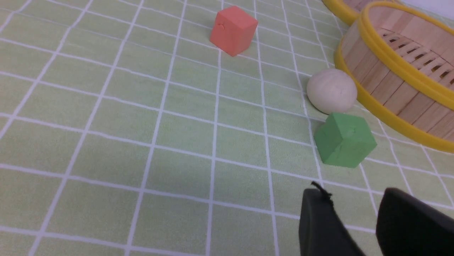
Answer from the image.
(1) how wide would u say the green cube is
Give it in centimetres. Format: JSON
Solution: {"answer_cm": 5.5}
(2) How far does the green cube lie from the point of view of this shot, in centimetres? Format: JSON
Solution: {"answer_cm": 27.6}
